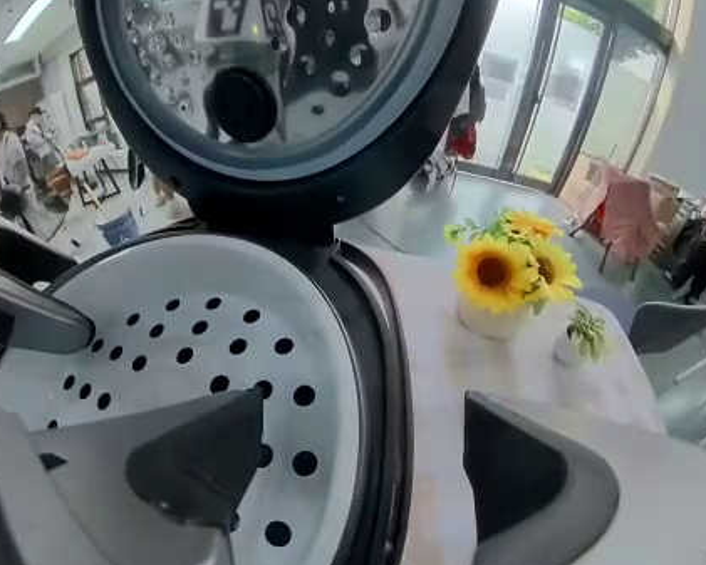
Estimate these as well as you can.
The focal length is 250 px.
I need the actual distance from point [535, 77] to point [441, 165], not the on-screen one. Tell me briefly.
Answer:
Best guess: 5.2 ft.
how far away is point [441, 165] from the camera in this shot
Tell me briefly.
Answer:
Looks like 8.0 ft.
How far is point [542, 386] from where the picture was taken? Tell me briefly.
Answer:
Point [542, 386] sits about 0.9 ft away.
